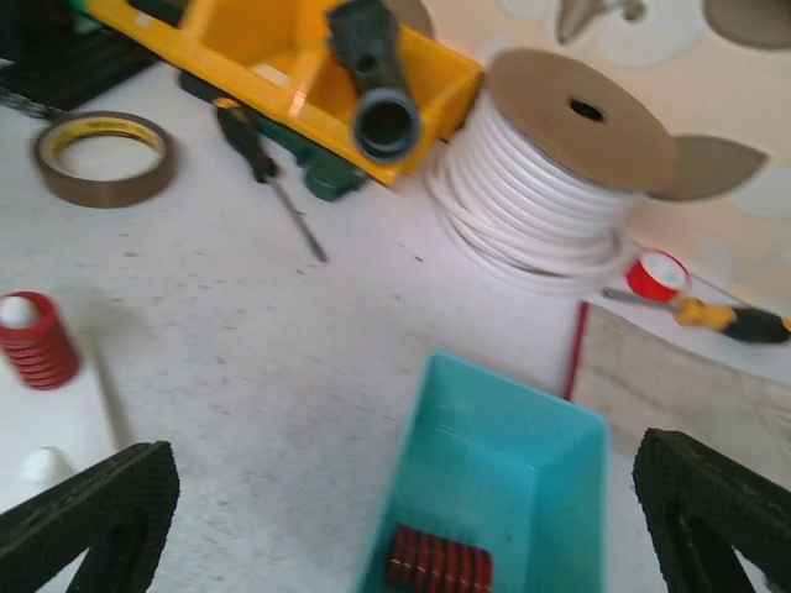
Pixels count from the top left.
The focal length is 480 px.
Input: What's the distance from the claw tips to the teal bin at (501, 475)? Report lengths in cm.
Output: roughly 23.3 cm
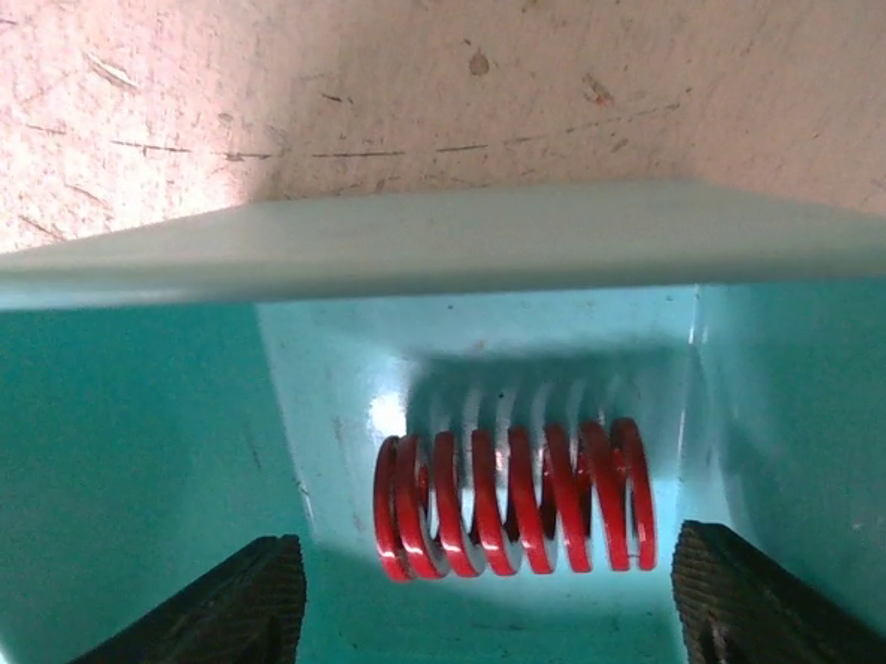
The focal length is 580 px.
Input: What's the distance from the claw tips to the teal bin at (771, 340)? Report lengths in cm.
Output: roughly 5.8 cm
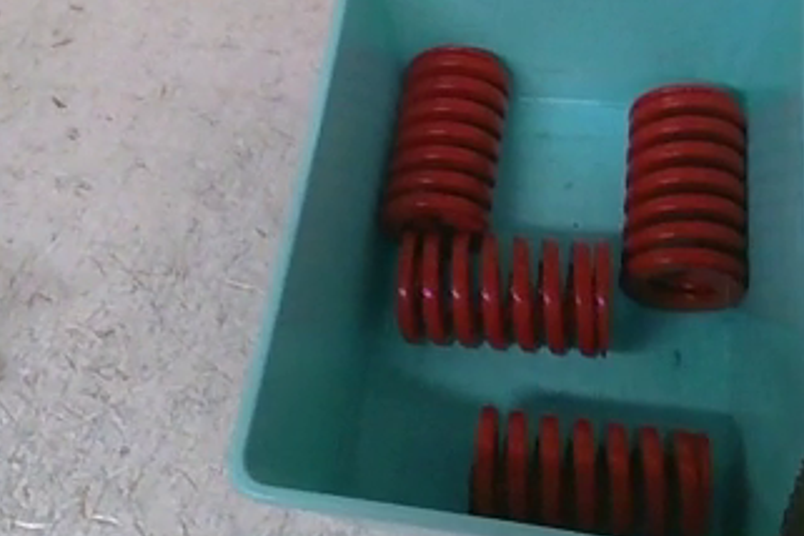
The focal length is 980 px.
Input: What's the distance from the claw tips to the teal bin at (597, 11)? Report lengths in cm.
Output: roughly 18.7 cm
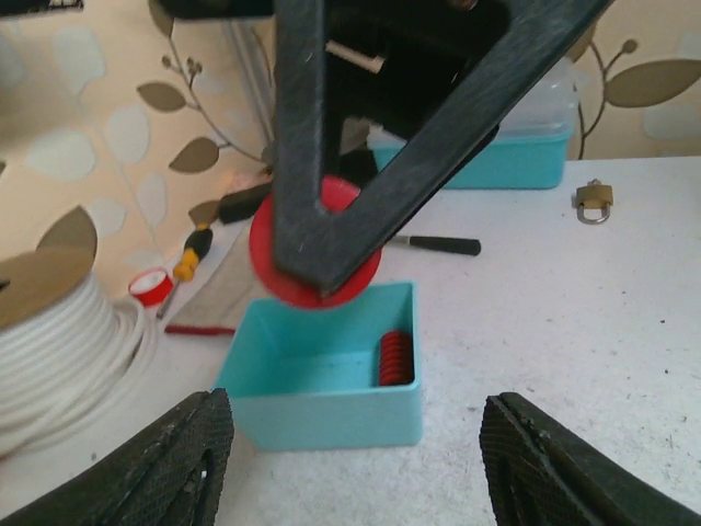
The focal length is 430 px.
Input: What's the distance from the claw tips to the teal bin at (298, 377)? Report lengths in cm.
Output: roughly 29.7 cm
